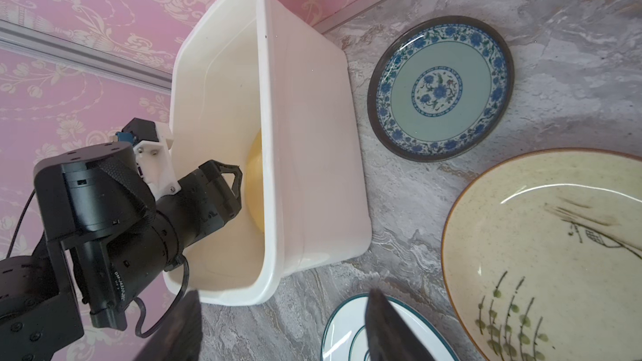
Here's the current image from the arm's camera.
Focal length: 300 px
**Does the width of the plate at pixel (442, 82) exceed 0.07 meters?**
yes

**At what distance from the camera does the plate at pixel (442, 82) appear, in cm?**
33.0 centimeters

